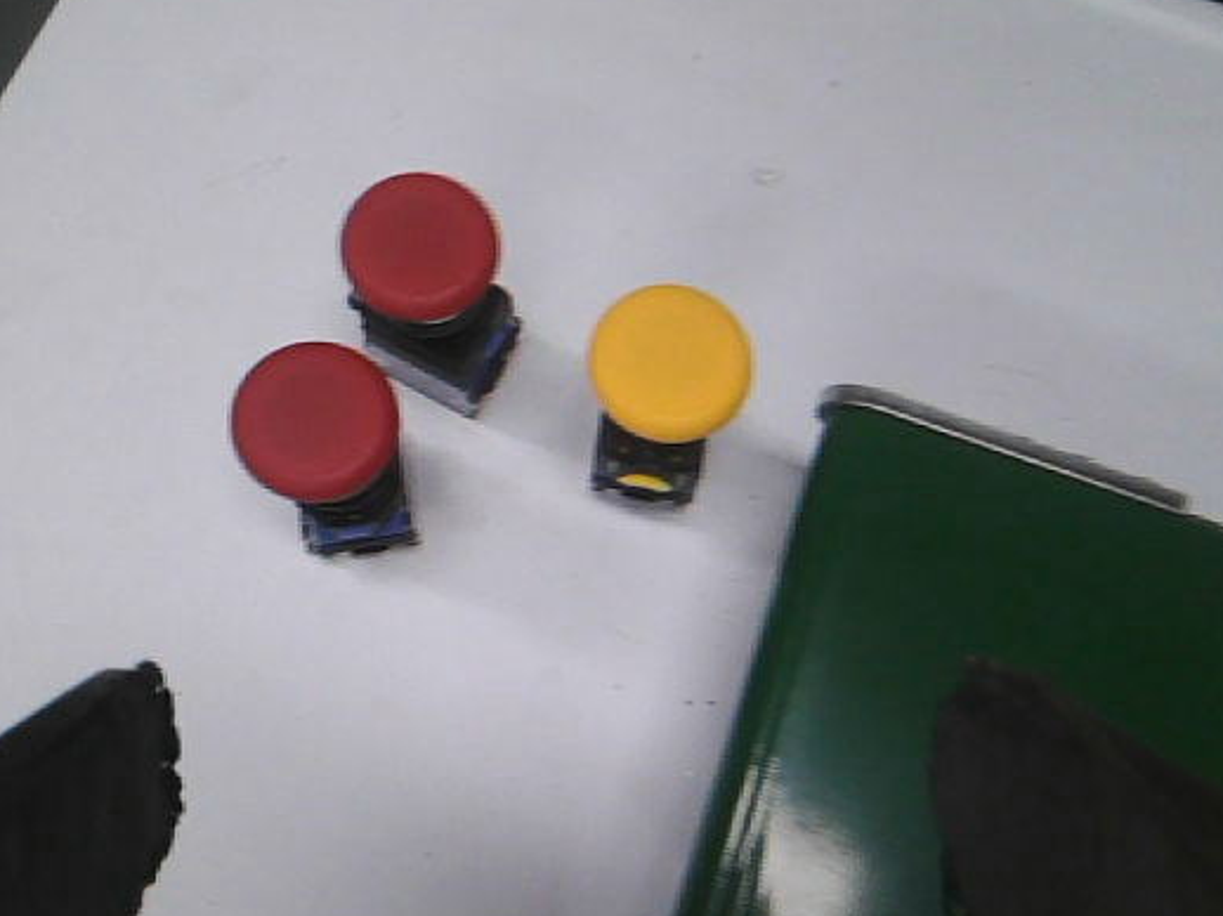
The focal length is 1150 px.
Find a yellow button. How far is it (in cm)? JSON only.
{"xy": [671, 355], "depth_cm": 26.7}
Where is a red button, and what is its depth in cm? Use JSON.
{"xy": [421, 241], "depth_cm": 27.5}
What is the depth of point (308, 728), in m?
0.316
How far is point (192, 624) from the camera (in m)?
0.323
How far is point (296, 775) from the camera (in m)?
0.312
